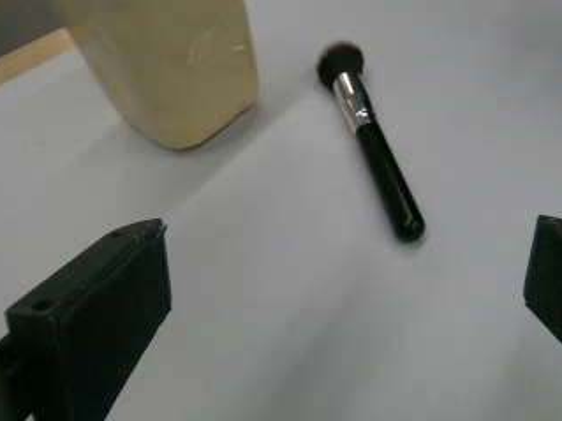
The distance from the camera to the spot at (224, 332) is 178 mm.
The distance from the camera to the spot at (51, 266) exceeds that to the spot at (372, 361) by 52 mm.
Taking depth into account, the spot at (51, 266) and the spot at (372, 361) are 173 mm apart.
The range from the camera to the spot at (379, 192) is 202 mm.
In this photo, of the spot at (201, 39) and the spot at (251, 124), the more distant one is the spot at (251, 124).
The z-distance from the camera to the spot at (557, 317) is 80 mm.
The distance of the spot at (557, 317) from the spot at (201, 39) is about 199 mm.
